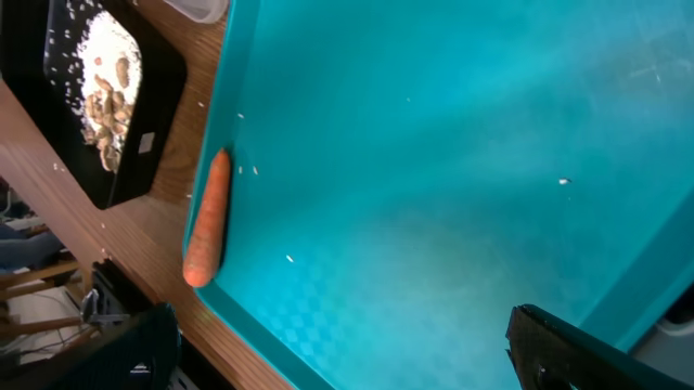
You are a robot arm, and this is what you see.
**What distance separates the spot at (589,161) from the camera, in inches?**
6.7 in

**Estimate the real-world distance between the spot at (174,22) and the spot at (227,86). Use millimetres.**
99 mm

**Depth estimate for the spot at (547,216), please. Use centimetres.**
18.5 cm

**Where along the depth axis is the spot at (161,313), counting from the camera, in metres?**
0.087 m

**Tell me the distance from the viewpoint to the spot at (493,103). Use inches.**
7.4 in

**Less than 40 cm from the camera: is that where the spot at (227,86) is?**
yes

